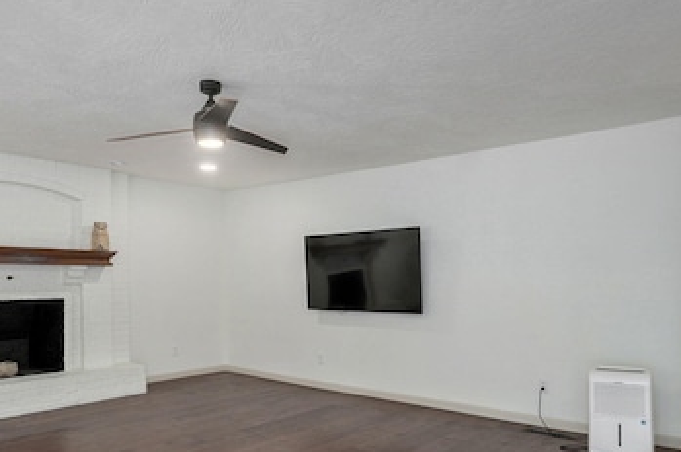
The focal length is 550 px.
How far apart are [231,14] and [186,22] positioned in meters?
0.24

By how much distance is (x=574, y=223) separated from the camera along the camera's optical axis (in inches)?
195

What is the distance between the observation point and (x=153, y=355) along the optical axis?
687 centimetres

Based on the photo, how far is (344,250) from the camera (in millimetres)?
6336

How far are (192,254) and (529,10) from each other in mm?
5740

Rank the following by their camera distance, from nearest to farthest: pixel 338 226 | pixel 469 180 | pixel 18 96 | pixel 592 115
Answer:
pixel 18 96
pixel 592 115
pixel 469 180
pixel 338 226

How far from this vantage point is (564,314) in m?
4.92

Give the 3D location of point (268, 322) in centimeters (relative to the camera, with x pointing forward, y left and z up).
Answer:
(729, 99, -133)

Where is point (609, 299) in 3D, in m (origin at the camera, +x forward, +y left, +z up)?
(4.72, -2.26, -0.64)

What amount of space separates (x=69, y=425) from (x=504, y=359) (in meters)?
4.12

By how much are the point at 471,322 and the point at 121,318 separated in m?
4.07

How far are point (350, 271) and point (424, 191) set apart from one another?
121 centimetres

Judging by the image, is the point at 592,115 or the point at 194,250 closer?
the point at 592,115

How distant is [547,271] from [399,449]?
83.6 inches

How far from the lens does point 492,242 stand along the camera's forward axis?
540 cm

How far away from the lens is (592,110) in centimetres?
433

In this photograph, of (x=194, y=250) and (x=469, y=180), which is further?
(x=194, y=250)

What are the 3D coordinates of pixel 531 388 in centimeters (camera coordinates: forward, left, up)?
(501, -176, -152)

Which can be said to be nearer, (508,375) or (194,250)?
(508,375)

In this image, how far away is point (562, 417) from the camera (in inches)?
189

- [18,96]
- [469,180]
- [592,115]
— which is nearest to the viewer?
[18,96]

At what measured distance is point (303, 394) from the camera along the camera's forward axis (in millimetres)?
6208

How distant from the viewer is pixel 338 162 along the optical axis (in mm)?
6070
